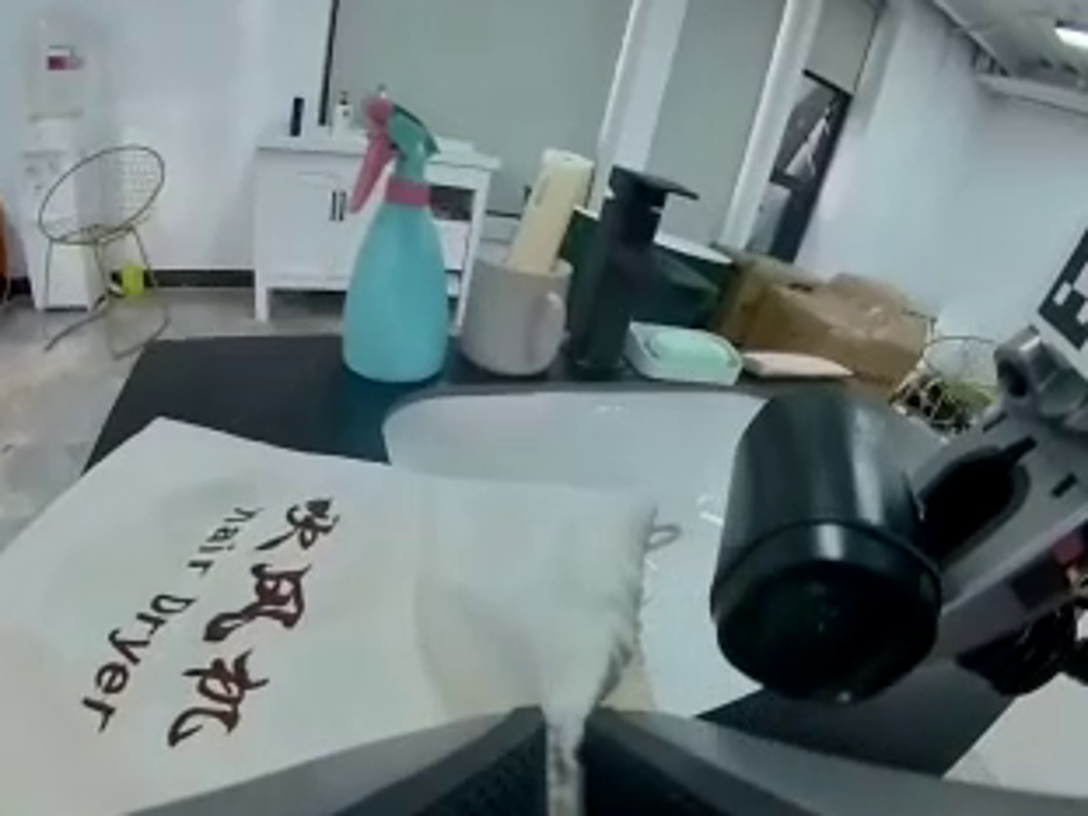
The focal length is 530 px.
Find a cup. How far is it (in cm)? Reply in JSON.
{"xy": [516, 316], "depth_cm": 40.4}
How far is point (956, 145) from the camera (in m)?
3.188
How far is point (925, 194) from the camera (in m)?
3.363
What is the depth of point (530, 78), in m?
2.381
